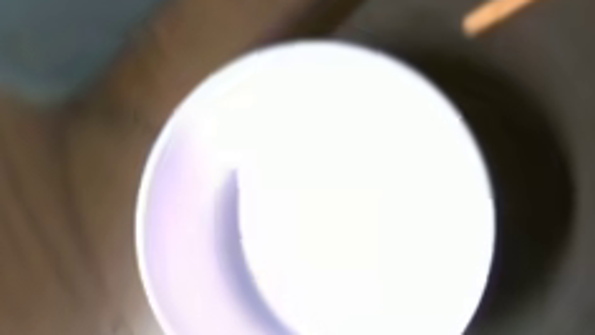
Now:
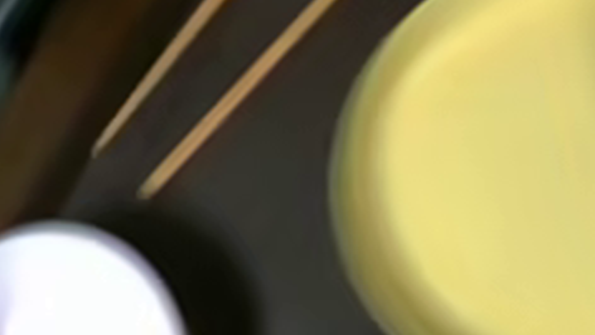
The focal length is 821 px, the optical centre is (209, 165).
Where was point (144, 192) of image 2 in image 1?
[469, 26]
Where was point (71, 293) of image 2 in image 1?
[354, 129]
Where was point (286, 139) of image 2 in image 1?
out of view
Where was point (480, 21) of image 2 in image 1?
out of view
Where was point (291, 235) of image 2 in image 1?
out of view
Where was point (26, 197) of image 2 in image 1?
out of view
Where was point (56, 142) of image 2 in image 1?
out of view
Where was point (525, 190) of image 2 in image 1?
out of view
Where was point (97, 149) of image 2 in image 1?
out of view
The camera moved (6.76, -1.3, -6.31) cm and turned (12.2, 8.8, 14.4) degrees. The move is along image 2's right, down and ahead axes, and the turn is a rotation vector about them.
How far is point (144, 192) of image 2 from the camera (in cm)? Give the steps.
Same point in image 1: (469, 26)
Lens distortion: small
Without the rotation = (469, 26) rotated by (-12.2, -8.8, -14.4) degrees = (314, 161)
Shift in x = 314 - 144 = 170 px
Pixels from centre = 314 - 209 = 105 px
Depth = (focal length · move right - pixels from centre · move ahead) / shift = (821 · 6.76 - 105 · (-6.31)) / 170 = (5549.96 - (-662.55)) / 170 = 6212.51 / 170 = 36.5 cm
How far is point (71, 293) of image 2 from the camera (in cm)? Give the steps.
Same point in image 1: (354, 129)
Lens distortion: small
Without the rotation = (354, 129) rotated by (-12.2, -8.8, -14.4) degrees = (237, 284)
Shift in x = 237 - 71 = 166 px
Pixels from centre = 237 - 209 = 28 px
Depth = (focal length · move right - pixels from centre · move ahead) / shift = (821 · 6.76 - 28 · (-6.31)) / 166 = (5549.96 - (-176.68)) / 166 = 5726.64 / 166 = 34.5 cm
